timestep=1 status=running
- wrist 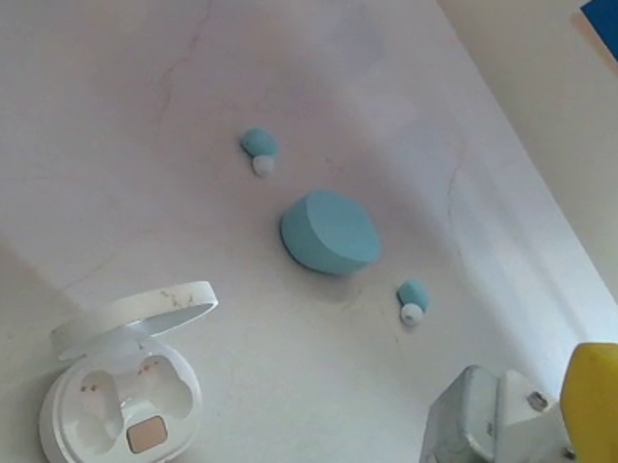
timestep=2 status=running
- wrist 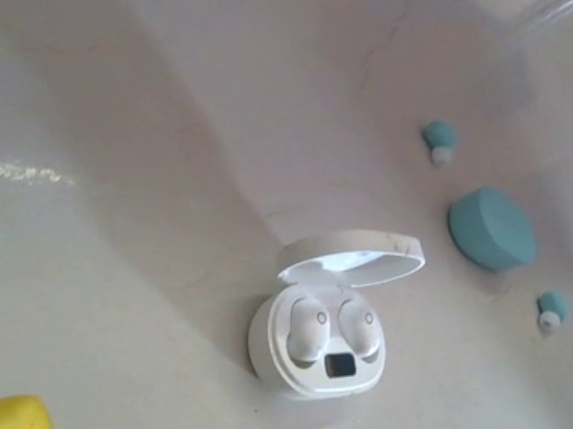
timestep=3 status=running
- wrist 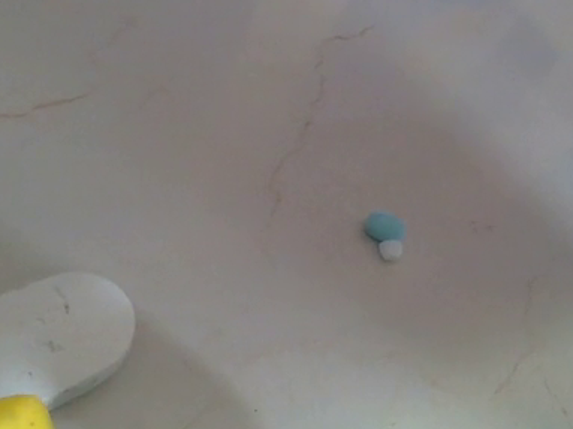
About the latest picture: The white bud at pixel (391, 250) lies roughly 22.0 centimeters from the fingertips.
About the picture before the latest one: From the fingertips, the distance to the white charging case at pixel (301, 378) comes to 10.5 centimeters.
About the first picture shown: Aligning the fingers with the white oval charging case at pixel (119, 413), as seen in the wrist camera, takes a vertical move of 9.4 centimeters down.
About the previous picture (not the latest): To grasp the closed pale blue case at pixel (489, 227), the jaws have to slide right.
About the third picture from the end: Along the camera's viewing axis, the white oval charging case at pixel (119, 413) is 20.2 centimeters out.
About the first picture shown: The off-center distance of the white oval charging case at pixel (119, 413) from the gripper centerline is 4.2 centimeters left.
